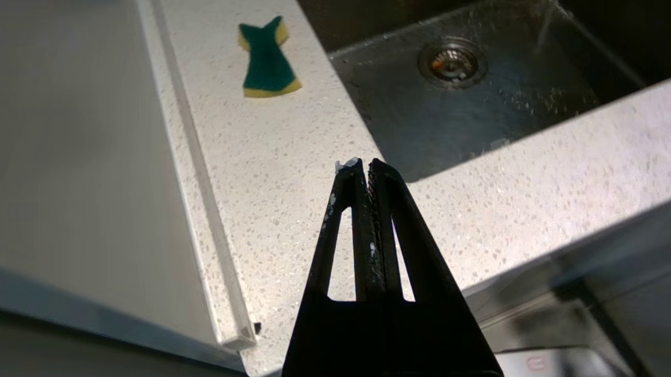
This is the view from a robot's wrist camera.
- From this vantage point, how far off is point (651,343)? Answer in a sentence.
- I'd estimate 0.899 meters.
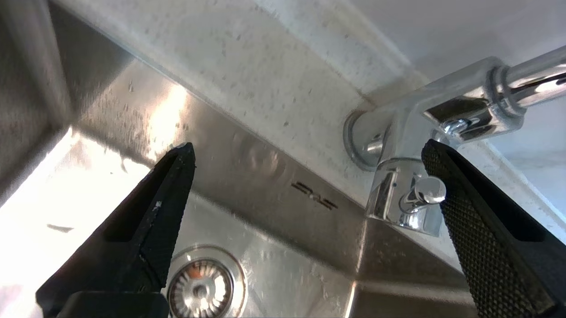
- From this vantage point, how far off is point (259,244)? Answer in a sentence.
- I'd estimate 0.416 meters.
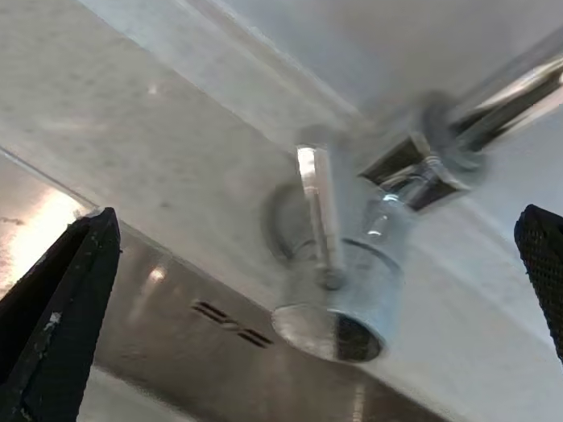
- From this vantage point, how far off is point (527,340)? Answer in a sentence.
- I'd estimate 0.385 meters.
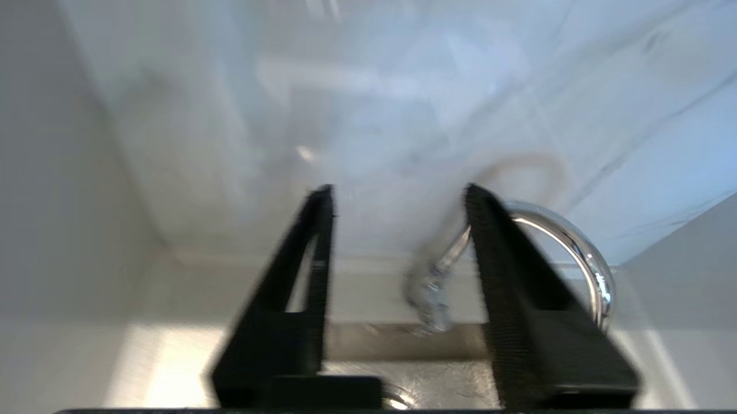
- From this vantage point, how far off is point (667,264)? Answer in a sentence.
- I'd estimate 0.655 meters.
